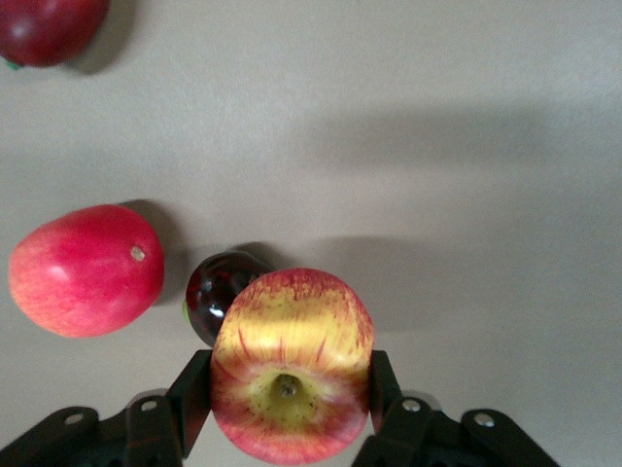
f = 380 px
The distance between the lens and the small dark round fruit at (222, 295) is 20 centimetres.
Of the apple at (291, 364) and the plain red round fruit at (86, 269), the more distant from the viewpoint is the plain red round fruit.
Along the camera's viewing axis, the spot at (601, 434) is 26 centimetres out.
